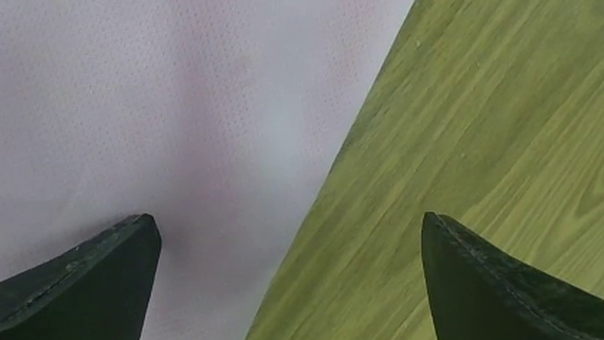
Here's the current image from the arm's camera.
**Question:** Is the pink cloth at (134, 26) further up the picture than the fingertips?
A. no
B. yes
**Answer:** B.

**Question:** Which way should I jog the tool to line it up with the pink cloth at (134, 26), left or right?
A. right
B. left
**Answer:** B.

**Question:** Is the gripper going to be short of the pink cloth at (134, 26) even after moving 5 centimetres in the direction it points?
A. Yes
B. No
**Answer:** B.

